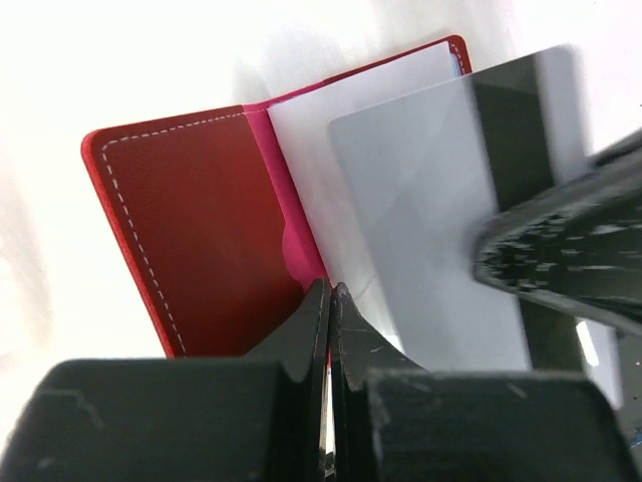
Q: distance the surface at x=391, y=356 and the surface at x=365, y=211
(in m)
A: roughly 0.037 metres
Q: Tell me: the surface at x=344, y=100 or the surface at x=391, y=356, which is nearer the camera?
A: the surface at x=391, y=356
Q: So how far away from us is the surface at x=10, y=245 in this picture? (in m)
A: roughly 0.138 metres
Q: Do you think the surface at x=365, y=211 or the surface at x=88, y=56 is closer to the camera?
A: the surface at x=365, y=211
